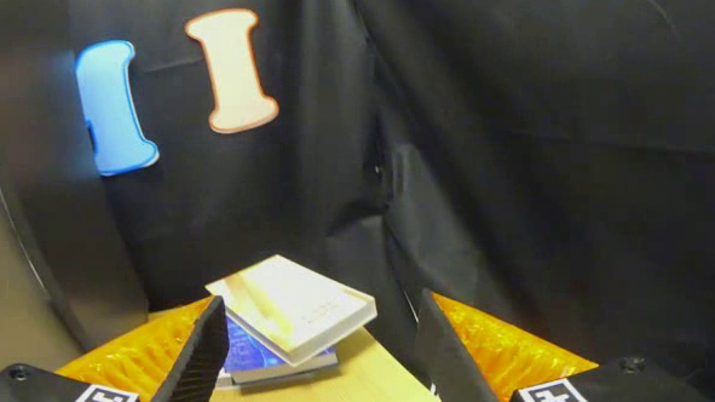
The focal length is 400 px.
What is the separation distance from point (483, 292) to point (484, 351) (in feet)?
2.335

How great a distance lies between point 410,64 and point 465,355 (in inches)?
27.53

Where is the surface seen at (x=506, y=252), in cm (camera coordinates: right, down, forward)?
(27.3, 11.4, 66.7)

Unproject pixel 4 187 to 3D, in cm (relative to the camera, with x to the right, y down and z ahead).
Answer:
(-27.4, 0.3, 20.6)

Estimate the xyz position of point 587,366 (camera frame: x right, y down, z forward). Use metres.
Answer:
(0.070, 0.060, 0.091)

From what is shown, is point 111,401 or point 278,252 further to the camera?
point 278,252

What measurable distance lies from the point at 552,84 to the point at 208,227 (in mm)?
726

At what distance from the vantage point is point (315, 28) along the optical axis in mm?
822

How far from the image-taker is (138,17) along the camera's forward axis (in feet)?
2.013

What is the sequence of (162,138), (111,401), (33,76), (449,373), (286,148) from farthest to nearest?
(286,148)
(162,138)
(33,76)
(449,373)
(111,401)

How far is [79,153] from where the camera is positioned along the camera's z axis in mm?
420

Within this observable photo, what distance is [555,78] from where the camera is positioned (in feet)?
1.502

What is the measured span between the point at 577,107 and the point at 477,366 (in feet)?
1.562

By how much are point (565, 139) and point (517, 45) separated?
170 millimetres

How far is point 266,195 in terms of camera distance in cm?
85.8

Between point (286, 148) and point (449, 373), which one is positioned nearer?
point (449, 373)

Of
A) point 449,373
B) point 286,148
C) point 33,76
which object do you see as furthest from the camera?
point 286,148

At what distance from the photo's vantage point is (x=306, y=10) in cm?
81.3

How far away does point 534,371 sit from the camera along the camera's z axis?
0.307 feet

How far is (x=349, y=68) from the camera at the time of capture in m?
0.830

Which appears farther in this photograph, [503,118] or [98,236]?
[503,118]

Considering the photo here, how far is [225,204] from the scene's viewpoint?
80.8cm

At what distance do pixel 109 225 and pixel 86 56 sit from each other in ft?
1.204
